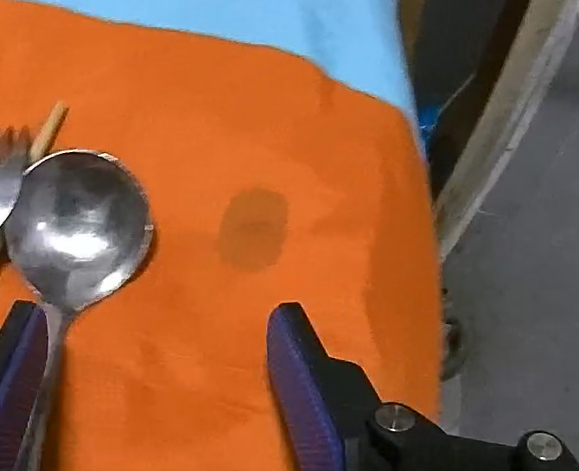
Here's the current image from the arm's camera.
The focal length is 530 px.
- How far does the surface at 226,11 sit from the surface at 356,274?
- 5.6 inches
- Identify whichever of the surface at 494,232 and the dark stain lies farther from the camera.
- the surface at 494,232
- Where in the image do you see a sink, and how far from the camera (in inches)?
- I don't see any sink in this image.
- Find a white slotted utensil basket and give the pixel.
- I'd need a view that shows the white slotted utensil basket, and this one doesn't.
